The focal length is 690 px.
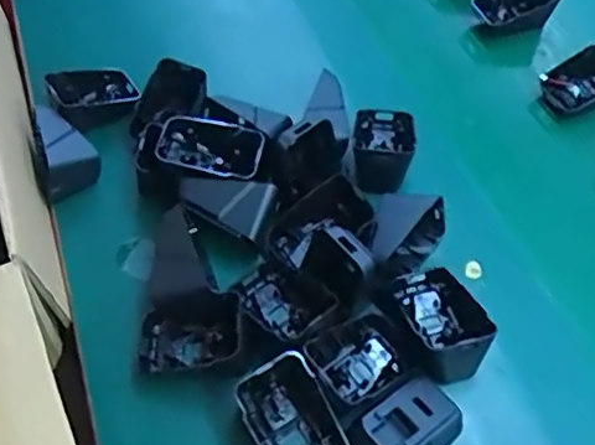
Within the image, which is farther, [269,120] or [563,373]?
[269,120]

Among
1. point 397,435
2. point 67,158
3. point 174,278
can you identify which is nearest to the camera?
point 397,435

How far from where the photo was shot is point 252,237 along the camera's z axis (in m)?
0.45

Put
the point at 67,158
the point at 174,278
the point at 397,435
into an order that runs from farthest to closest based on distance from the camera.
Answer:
1. the point at 67,158
2. the point at 174,278
3. the point at 397,435

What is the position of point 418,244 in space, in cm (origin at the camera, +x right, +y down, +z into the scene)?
(8.1, 1.4, 47.6)

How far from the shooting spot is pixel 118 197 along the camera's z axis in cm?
49.5

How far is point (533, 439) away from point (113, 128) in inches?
14.15

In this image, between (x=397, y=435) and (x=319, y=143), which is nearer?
(x=397, y=435)

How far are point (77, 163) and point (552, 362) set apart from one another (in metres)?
0.34

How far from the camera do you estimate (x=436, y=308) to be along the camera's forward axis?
1.493ft

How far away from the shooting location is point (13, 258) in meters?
0.37

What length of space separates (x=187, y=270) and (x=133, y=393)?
8.0 centimetres

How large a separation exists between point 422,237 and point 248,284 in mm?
122

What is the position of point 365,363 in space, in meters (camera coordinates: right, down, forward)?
(0.041, 0.086, 0.435)

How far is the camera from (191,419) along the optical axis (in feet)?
1.37

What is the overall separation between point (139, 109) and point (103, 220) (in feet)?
0.30

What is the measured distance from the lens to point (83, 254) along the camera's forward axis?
0.48m

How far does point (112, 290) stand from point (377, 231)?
17.9cm

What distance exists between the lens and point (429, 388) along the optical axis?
40.5 cm

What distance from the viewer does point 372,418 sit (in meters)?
0.38

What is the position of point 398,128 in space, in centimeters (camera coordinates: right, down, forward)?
(7.5, -7.1, 52.0)

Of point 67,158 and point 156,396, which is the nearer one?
point 156,396

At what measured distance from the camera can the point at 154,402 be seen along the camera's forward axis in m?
0.42
